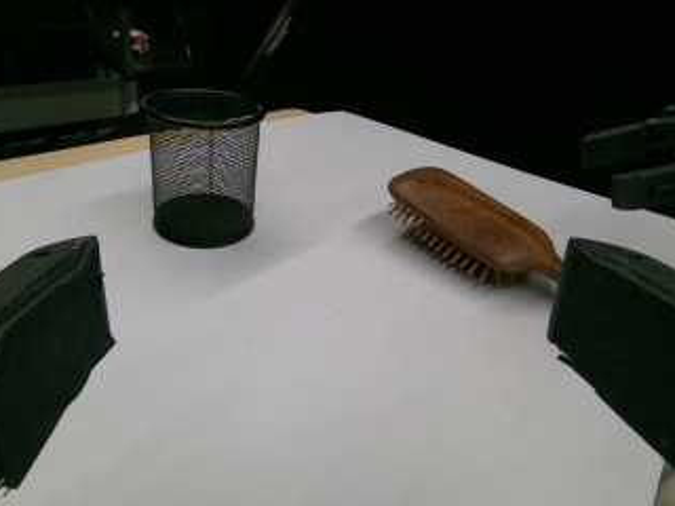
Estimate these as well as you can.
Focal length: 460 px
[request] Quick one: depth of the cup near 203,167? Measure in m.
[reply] Somewhere near 0.313 meters.
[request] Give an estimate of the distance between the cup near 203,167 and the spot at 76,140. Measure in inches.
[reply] Around 78.8 inches, point to point.
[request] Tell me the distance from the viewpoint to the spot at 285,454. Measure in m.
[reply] Looks like 0.214 meters.
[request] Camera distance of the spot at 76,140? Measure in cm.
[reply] It's about 194.5 centimeters away.
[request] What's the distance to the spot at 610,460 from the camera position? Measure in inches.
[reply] Looks like 9.6 inches.
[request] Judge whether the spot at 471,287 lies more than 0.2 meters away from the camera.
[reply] yes
